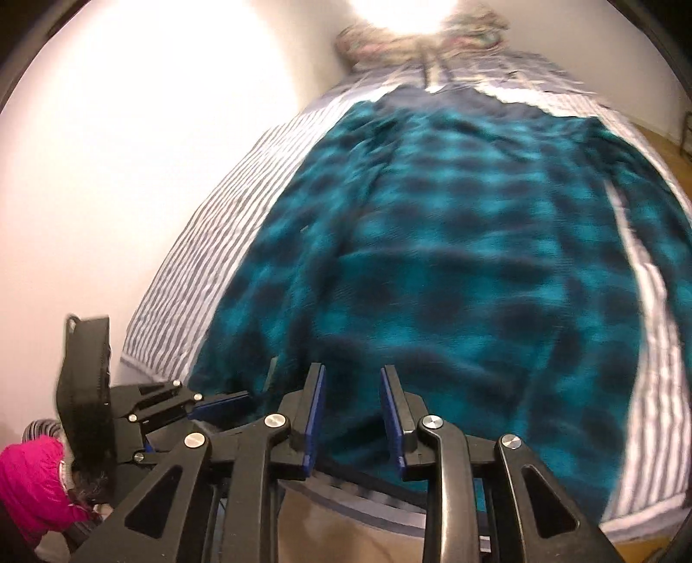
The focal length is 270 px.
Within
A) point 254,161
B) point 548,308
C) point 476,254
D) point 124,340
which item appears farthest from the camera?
point 254,161

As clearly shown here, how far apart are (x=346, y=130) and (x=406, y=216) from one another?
0.23 m

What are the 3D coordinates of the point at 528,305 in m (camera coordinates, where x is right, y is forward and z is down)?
(0.144, 0.173, 0.010)

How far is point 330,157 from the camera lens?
34.8 cm

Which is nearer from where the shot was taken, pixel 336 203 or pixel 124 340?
pixel 336 203

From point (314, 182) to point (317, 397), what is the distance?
300mm

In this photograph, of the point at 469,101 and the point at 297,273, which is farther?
the point at 469,101

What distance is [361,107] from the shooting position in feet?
1.51

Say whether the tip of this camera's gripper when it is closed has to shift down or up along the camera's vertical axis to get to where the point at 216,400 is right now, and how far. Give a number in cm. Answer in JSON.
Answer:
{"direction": "down", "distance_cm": 3.9}

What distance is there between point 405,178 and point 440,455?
1.021 feet

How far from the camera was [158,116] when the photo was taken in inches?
15.44

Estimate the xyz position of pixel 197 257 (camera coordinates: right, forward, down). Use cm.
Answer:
(-27.4, 43.3, -6.5)

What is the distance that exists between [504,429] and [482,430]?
16 mm

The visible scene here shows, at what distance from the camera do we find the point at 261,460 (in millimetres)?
59

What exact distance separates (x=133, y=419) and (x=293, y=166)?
1.524 ft

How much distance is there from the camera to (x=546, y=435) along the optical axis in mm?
119

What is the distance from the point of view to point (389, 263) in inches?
9.43

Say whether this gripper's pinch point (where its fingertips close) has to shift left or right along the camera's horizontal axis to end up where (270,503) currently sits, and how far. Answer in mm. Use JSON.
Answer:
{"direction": "left", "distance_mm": 19}

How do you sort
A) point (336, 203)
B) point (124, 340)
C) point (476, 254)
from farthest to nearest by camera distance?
point (124, 340) > point (336, 203) > point (476, 254)

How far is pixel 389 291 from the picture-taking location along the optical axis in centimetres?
22.6

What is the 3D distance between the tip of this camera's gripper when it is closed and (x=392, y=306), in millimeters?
99

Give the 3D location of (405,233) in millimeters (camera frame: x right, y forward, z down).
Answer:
(59, 255, -59)

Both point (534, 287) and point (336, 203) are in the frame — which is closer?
point (534, 287)

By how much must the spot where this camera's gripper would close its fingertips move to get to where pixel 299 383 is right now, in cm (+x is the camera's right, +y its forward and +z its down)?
(-3.8, 7.5, 3.6)

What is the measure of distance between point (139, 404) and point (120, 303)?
0.43 meters

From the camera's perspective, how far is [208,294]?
0.36 meters

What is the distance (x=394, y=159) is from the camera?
0.33m
